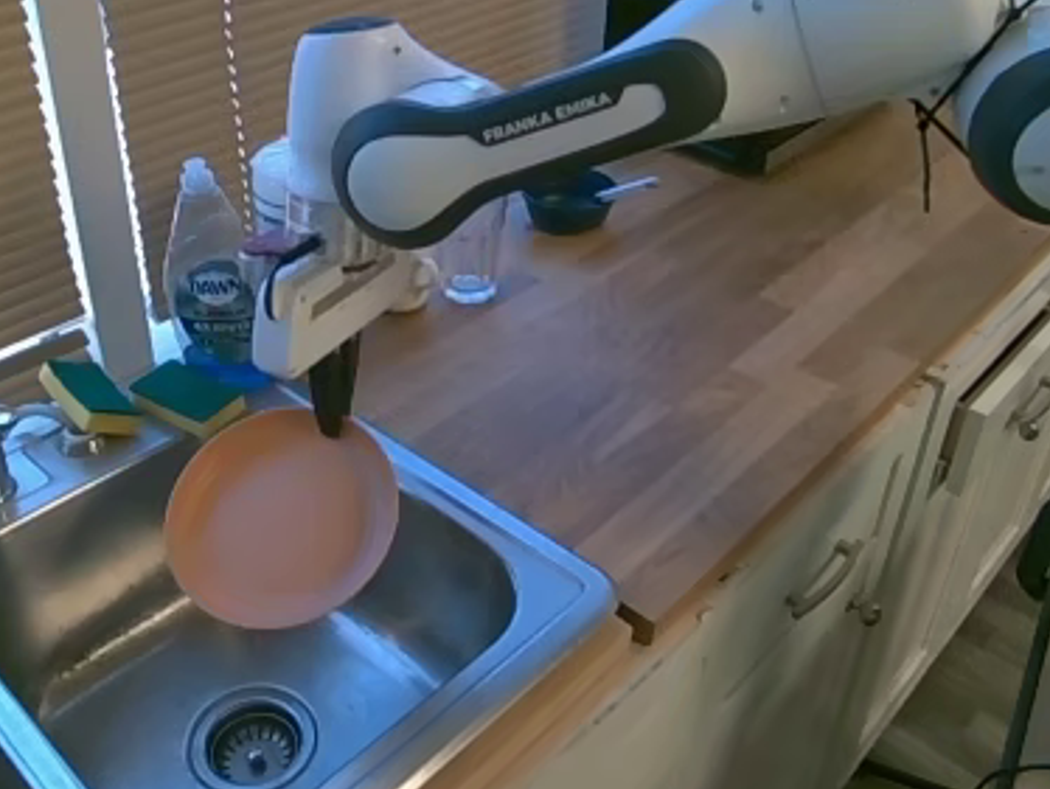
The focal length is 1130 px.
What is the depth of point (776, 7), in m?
0.689
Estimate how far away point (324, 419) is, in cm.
96.6
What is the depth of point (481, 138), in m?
0.718
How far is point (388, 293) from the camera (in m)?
0.975
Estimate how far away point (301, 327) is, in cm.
84.8
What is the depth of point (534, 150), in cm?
71.4
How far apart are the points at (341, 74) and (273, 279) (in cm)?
15.7
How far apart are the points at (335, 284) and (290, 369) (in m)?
0.077
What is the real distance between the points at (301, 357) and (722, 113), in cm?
35.7
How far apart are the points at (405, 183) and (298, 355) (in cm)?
19.0
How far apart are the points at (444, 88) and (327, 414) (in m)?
0.310
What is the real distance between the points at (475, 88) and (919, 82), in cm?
29.3
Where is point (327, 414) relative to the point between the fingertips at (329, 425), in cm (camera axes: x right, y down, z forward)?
-0.1, -1.2, -1.6
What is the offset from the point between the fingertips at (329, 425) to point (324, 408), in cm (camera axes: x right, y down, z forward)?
-0.4, -1.7, -1.8
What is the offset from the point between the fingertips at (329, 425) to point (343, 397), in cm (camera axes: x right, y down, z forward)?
1.3, -2.6, -1.6
